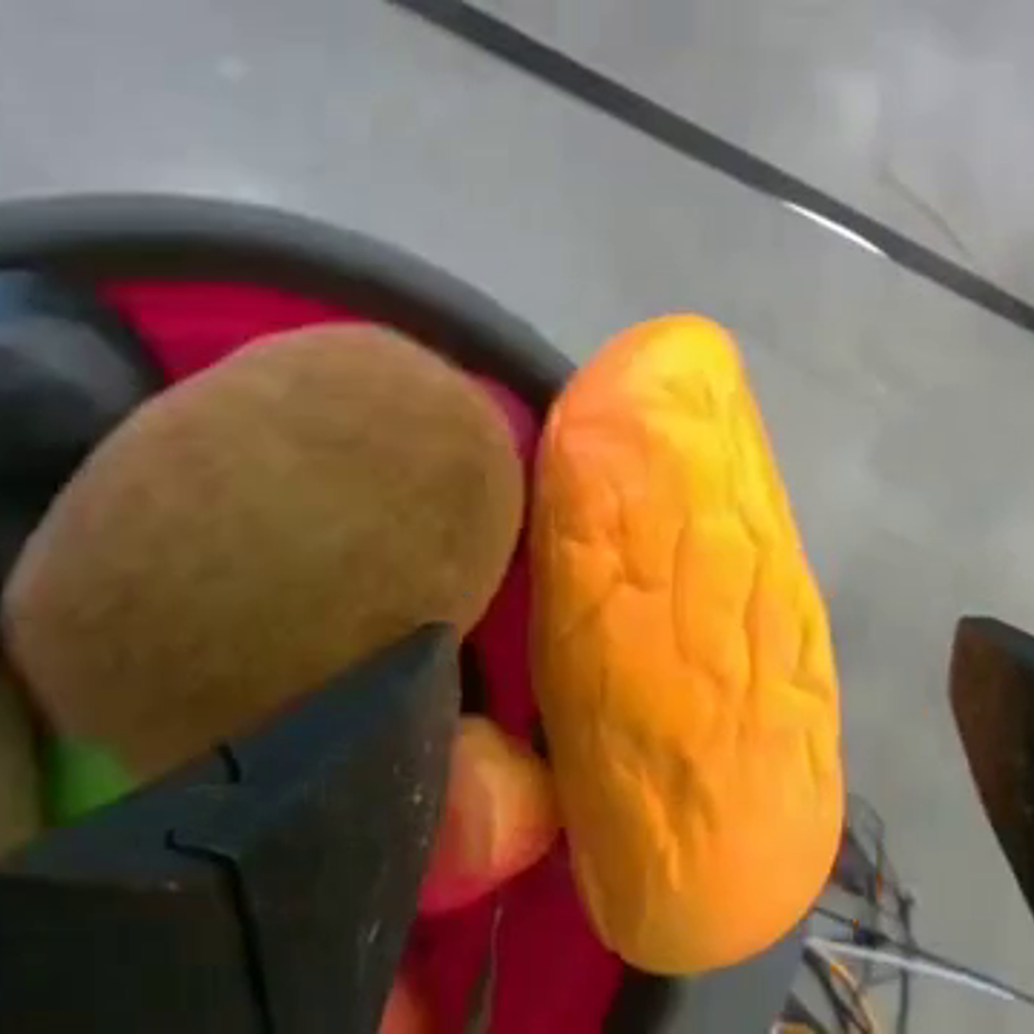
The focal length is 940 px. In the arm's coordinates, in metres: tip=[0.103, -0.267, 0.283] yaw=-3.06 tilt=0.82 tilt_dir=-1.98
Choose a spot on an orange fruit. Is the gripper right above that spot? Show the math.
Orange fruit: pixel (676, 647)
Spot straight below the gripper: (571, 713)
Error right in the picture ≈ 0.013 m
Error up in the picture ≈ 0.009 m
Picture right, in the arm's axes = (cos(yaw), sin(yaw)) = (cos(-3.06), sin(-3.06)) = (-0.997, -0.082)
Picture up, in the arm's axes = (-sin(yaw), cos(yaw)) = (0.082, -0.997)
Move = error right × picture right + error up × picture up = 0.013 × (-0.997, -0.082) + 0.009 × (0.082, -0.997) = (-0.012, -0.010) m
Goal = tip + move = (0.103, -0.267) + (-0.012, -0.010) = (0.091, -0.277) m
Distance to move = √((-0.012)² + (-0.010)²) = 0.016 m
Lined up (within 0.02 m)? 0.016 < 0.02, so yes
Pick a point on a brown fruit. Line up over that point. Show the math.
Brown fruit: pixel (257, 544)
Spot straight below the gripper: (571, 713)
Error right in the picture ≈ -0.051 m
Error up in the picture ≈ 0.013 m
Picture right, in the arm's axes = (cos(yaw), sin(yaw)) = (cos(-3.06), sin(-3.06)) = (-0.997, -0.082)
Picture up, in the arm's axes = (-sin(yaw), cos(yaw)) = (0.082, -0.997)
Move = error right × picture right + error up × picture up = -0.051 × (-0.997, -0.082) + 0.013 × (0.082, -0.997) = (0.052, -0.009) m
Goal = tip + move = (0.103, -0.267) + (0.052, -0.009) = (0.155, -0.276) m
Distance to move = √(0.052² + (-0.009)²) = 0.053 m
Lined up before moving (within 0.02 m)? 0.053 ≥ 0.02, so no
